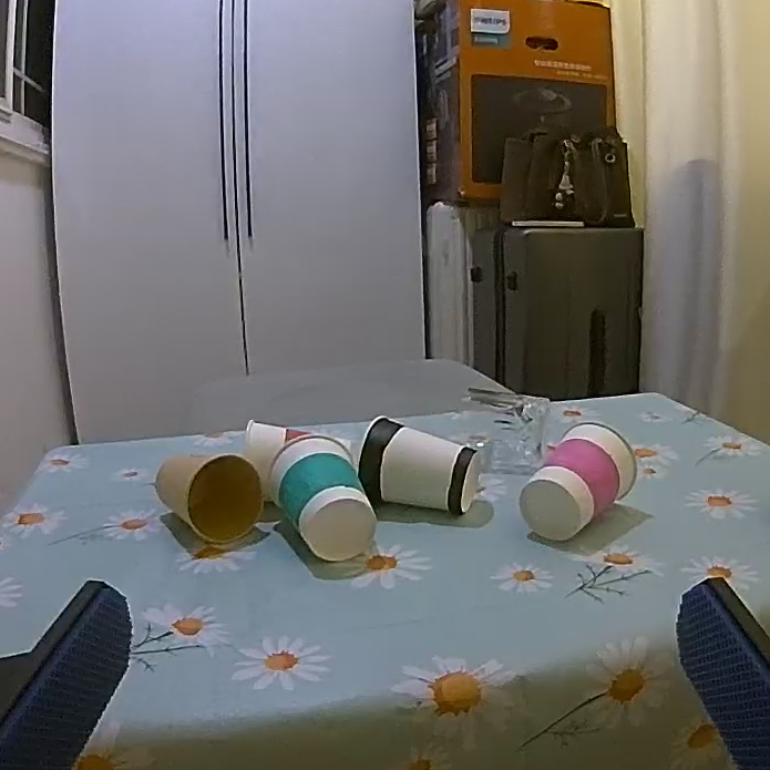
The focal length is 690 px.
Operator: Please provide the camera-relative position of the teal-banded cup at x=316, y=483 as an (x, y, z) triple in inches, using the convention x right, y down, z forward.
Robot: (-2.7, 2.5, 19.9)
